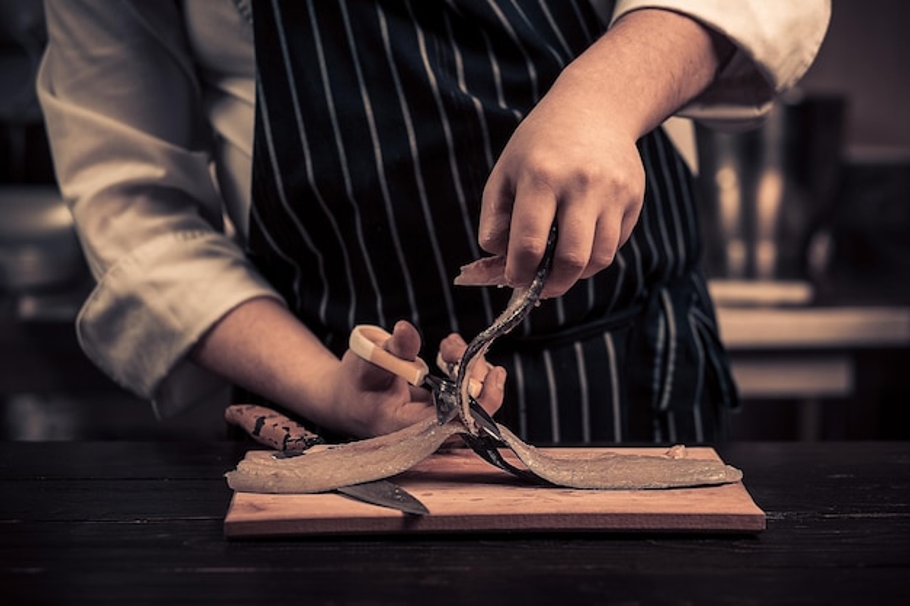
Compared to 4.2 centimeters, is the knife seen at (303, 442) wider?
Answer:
No
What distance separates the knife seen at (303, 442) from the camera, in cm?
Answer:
146.4 centimeters
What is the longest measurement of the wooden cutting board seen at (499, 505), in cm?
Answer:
35.4 centimeters
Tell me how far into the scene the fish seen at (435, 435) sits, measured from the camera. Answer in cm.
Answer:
137.5 centimeters
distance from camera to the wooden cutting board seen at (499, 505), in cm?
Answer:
129.8 centimeters
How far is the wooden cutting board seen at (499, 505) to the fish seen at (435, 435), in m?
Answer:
0.098 meters
